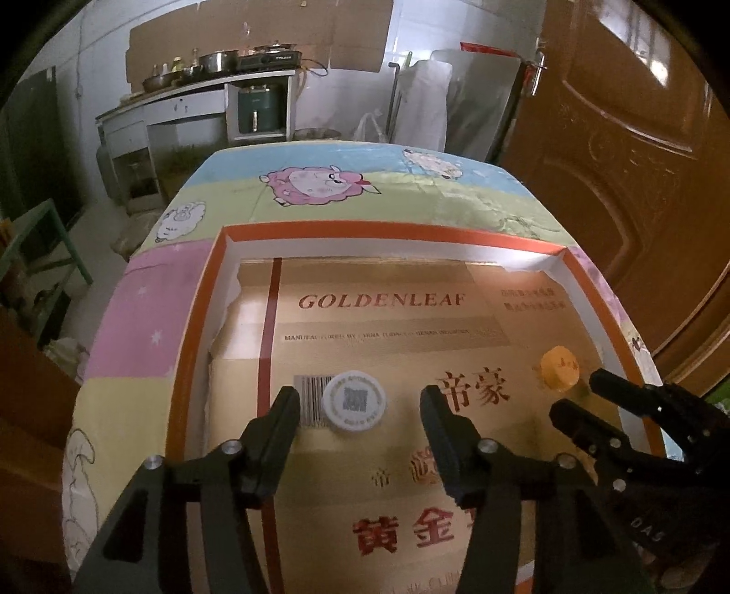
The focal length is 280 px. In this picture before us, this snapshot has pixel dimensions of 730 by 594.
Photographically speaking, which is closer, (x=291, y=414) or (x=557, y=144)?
(x=291, y=414)

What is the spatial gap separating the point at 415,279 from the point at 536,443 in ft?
0.448

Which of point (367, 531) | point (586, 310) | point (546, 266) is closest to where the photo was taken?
point (367, 531)

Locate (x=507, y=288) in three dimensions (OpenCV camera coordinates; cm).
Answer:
(11.7, -2.5, 20.4)

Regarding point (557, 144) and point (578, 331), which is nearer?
point (578, 331)

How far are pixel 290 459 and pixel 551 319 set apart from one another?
21.0 centimetres

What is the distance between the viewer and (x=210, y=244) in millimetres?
203

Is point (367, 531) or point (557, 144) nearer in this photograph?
point (367, 531)

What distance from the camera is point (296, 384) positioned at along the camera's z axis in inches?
5.31

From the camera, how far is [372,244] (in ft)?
0.640

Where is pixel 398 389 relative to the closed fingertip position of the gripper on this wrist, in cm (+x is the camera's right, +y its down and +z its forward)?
(1.9, 0.2, 1.1)

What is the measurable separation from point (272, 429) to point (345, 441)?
0.156ft

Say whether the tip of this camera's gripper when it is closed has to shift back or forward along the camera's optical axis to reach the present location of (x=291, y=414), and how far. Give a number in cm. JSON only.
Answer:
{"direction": "back", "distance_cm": 2.6}

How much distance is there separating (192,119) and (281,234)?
1.758 metres

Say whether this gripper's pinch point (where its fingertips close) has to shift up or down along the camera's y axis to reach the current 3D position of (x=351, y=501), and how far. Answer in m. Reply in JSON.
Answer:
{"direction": "down", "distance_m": 0.047}

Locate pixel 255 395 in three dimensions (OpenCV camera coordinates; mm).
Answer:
(-53, 38, 129)

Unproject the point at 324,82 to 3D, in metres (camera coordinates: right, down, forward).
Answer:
(-0.234, -1.470, 1.266)

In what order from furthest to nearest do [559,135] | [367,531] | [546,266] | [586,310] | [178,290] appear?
1. [559,135]
2. [546,266]
3. [586,310]
4. [178,290]
5. [367,531]

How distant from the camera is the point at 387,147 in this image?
0.389 m

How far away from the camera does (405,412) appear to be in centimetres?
13.5

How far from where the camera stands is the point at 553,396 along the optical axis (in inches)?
5.79

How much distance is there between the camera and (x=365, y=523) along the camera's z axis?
101 mm

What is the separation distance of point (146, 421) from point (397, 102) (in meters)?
1.910

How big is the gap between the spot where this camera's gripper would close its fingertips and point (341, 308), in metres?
0.060

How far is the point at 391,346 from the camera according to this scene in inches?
6.21

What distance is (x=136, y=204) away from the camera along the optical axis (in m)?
1.257

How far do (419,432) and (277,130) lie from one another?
63.10 inches
